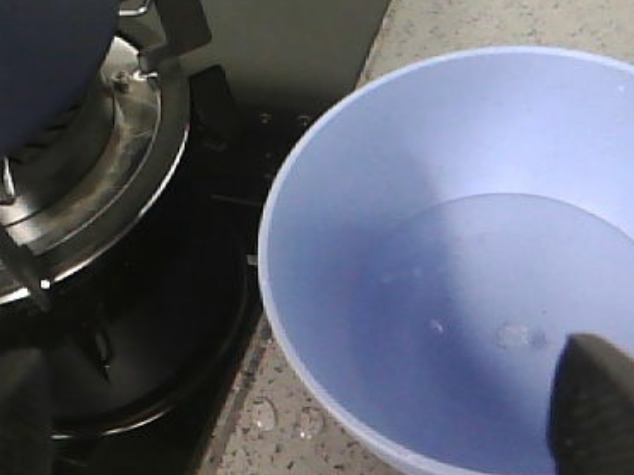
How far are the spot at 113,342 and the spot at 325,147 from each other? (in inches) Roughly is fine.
5 in

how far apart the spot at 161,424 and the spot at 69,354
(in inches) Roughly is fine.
2 in

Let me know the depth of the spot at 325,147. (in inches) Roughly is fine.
11 in

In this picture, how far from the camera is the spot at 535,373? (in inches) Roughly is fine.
11 in

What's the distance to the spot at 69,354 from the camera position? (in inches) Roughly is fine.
13 in

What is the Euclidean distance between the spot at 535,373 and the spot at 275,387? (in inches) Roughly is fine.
4 in

